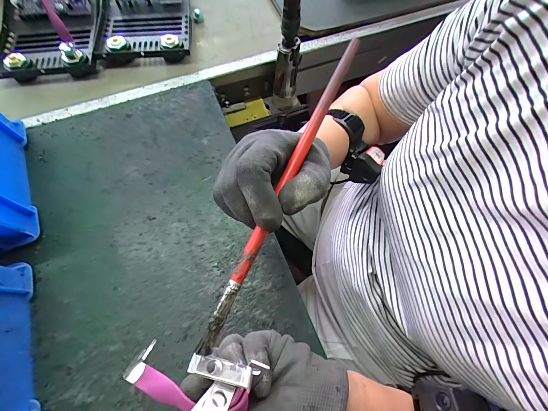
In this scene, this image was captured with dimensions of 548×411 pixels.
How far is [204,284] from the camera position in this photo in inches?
13.62

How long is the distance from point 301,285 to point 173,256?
290 mm

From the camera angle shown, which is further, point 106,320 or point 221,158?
point 221,158

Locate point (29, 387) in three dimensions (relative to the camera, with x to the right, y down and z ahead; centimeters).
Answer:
(-25.8, 19.2, 29.6)

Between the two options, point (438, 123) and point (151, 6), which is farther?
point (151, 6)

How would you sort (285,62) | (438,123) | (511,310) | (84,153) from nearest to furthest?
(511,310), (438,123), (84,153), (285,62)

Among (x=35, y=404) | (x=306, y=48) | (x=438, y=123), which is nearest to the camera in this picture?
(x=438, y=123)

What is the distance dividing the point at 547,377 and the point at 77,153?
549 millimetres

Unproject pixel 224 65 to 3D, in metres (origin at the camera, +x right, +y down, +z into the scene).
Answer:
(-0.088, -0.249, 0.499)

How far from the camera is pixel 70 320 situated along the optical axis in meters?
0.328

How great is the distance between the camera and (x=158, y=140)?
42.5 cm

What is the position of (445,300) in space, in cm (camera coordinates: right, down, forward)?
(13.9, 7.7, 22.7)

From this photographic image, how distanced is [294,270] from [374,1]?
1.947ft

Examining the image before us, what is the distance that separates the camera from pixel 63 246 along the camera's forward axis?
1.186 ft

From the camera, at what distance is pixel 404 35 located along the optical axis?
1.881 feet

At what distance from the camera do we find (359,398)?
22.1 cm

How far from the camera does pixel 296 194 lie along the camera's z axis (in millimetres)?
196

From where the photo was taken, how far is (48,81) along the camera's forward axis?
0.474 meters

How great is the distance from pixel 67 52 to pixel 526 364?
26.20 inches

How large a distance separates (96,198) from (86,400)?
238mm

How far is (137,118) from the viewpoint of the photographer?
1.450 ft

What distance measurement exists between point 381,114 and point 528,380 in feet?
1.001
